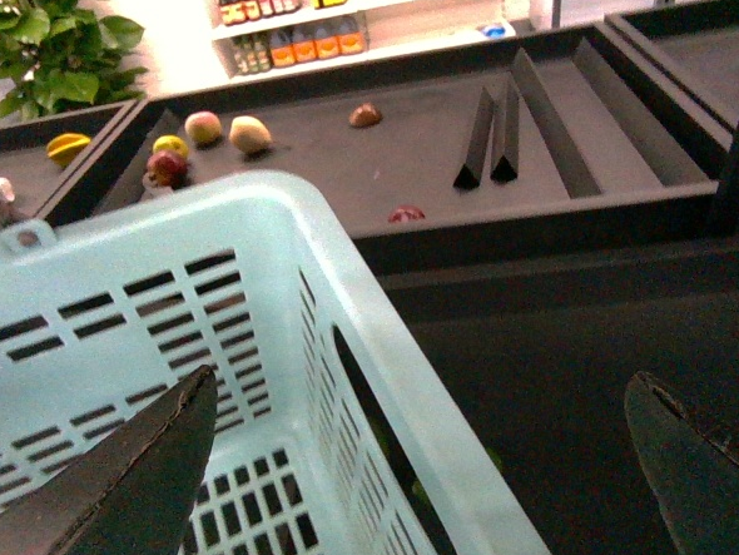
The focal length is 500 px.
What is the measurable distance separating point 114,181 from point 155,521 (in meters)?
1.195

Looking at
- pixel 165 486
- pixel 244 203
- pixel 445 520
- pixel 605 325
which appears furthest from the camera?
pixel 605 325

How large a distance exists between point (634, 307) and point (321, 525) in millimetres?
478

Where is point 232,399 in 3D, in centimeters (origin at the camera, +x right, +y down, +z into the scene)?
(-8.7, 7.7, 31.7)

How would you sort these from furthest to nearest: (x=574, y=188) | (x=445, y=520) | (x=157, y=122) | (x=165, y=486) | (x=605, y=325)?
(x=157, y=122), (x=574, y=188), (x=605, y=325), (x=445, y=520), (x=165, y=486)

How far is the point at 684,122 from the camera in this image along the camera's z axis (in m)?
0.768

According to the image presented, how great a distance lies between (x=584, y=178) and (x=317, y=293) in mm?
691

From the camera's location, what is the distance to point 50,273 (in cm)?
22.0

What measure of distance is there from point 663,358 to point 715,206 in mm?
219

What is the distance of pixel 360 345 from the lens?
0.182 metres

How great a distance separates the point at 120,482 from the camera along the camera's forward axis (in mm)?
69

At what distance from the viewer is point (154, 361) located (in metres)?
0.272

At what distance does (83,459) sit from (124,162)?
48.96 inches

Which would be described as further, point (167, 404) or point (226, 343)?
point (226, 343)

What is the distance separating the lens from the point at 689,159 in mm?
722

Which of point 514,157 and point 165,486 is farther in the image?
point 514,157

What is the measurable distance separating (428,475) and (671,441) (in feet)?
0.269

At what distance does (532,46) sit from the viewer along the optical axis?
1175 mm

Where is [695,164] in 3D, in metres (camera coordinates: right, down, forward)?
(0.475, -0.164, 0.709)

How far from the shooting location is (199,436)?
9.1 centimetres

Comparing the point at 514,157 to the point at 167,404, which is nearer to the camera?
the point at 167,404

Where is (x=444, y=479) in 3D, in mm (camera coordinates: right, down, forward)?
(22, 59, 146)

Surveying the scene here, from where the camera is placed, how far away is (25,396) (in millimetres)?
253
